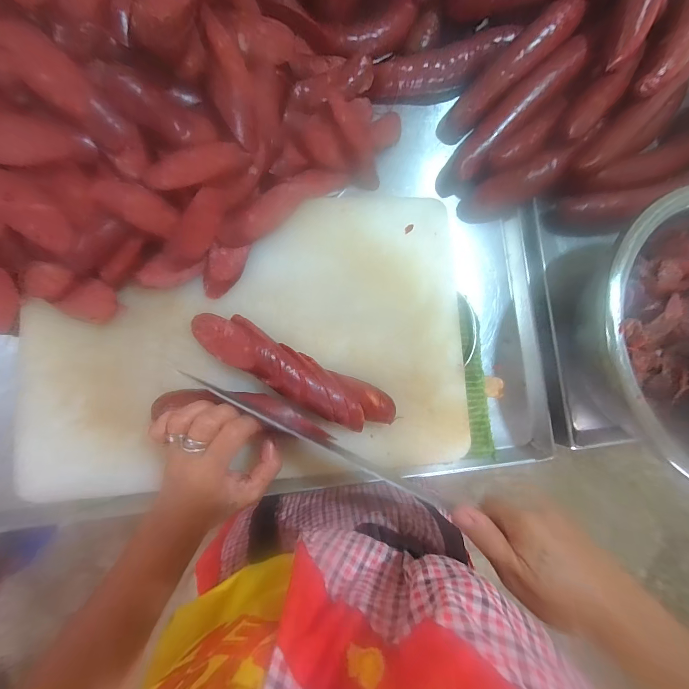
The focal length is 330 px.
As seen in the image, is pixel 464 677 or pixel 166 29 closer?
pixel 464 677

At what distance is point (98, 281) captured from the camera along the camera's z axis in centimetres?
31.8

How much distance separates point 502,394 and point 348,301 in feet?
0.686

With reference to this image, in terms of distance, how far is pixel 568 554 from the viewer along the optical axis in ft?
0.774

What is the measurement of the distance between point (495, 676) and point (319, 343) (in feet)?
0.883

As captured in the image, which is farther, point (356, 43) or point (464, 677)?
point (356, 43)

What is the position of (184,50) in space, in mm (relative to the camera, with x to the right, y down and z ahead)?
(-134, -247, 282)

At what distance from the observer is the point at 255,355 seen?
0.309 meters

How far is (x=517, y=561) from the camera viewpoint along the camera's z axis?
0.239m

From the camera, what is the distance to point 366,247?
1.202 ft

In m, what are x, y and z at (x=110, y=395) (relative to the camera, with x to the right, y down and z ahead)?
(-0.226, 0.049, 0.322)

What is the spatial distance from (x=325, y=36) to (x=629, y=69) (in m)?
0.333

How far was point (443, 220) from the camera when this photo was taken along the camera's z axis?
0.388m

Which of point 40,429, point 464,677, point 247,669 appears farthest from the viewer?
point 40,429

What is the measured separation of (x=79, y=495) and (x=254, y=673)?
259mm

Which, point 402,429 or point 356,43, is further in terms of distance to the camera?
point 356,43

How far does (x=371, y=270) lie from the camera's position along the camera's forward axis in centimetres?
36.3

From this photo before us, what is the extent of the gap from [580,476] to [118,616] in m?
1.403

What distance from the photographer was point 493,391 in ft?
1.279

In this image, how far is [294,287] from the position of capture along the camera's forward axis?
35.7 cm

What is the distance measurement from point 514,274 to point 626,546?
58.69 inches

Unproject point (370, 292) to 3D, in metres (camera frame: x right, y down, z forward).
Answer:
(0.028, -0.056, 0.360)

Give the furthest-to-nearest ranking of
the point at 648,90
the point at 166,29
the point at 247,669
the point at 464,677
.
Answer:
1. the point at 648,90
2. the point at 166,29
3. the point at 247,669
4. the point at 464,677
